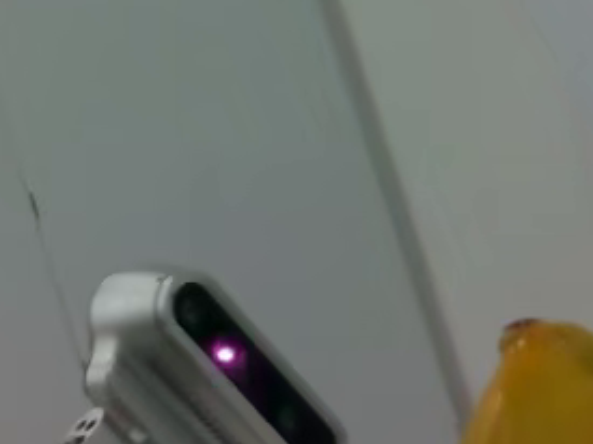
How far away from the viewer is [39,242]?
1402 mm

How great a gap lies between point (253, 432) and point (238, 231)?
91.9cm

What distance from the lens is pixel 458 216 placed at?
1.27 m

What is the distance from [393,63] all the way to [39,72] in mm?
389

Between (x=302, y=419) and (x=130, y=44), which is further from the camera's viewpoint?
(x=130, y=44)

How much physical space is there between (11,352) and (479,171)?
1.819 feet

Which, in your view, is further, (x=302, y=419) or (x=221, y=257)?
(x=221, y=257)

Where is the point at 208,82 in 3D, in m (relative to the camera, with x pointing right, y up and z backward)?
(-0.096, 0.151, -1.412)

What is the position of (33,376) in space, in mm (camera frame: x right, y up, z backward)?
(-282, -165, -1406)

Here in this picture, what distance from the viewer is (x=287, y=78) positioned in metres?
1.42

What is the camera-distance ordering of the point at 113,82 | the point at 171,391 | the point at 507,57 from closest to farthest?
1. the point at 171,391
2. the point at 507,57
3. the point at 113,82

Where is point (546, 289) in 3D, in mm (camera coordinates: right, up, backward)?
(209, -56, -1117)

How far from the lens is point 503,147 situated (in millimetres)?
1101

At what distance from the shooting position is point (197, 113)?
141.2cm

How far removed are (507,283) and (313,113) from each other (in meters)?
0.33

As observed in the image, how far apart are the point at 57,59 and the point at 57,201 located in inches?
6.10

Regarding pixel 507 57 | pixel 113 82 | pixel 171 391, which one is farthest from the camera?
pixel 113 82

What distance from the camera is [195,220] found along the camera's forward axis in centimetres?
141.5

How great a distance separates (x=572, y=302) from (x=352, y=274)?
38.5 centimetres

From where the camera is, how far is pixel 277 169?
1418 millimetres

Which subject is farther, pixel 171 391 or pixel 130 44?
pixel 130 44

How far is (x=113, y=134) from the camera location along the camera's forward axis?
55.35 inches

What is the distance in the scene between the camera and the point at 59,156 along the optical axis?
55.19 inches
